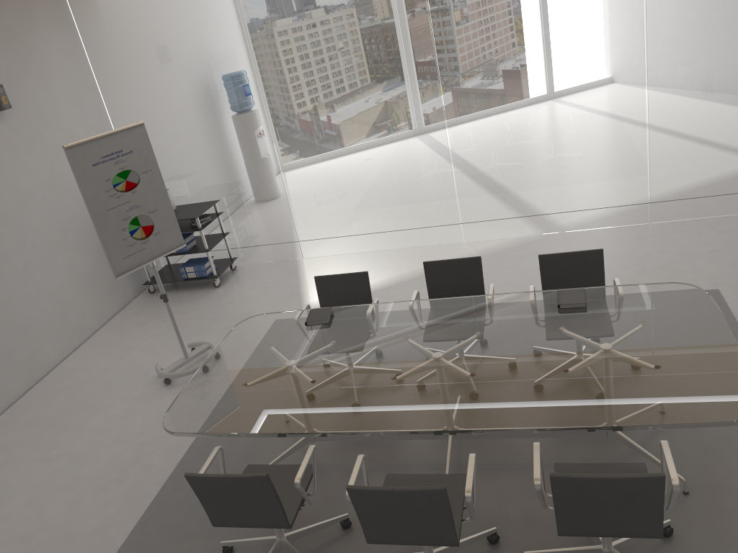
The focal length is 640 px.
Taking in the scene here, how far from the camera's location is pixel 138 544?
374 centimetres

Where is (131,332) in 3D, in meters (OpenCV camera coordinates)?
(-2.43, 0.57, 6.54)

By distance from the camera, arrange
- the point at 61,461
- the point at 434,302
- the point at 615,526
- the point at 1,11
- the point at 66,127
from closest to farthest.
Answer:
the point at 615,526 → the point at 434,302 → the point at 61,461 → the point at 1,11 → the point at 66,127

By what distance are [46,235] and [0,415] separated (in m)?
1.74

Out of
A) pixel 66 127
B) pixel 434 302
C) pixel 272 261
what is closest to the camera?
pixel 434 302

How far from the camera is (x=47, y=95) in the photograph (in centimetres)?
636

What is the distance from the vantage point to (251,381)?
3.76m

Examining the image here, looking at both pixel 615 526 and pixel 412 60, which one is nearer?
pixel 615 526

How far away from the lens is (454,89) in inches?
247

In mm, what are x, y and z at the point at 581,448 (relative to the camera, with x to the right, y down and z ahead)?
(1242, 1006, 3739)

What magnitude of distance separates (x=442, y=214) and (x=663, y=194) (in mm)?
2182

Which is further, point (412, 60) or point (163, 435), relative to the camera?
point (412, 60)

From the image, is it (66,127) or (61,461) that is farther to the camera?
(66,127)

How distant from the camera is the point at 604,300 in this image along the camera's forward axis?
3.79 m

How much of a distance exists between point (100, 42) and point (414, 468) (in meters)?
5.69

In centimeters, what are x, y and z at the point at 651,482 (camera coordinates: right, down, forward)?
(107, 78, 241)

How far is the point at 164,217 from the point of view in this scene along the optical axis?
521 centimetres

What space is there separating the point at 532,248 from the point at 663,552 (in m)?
3.81

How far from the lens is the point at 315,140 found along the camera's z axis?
681 cm

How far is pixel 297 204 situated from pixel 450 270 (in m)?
3.03

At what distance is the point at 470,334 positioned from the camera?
375cm

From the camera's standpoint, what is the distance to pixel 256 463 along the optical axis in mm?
4210

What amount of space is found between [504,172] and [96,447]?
449cm
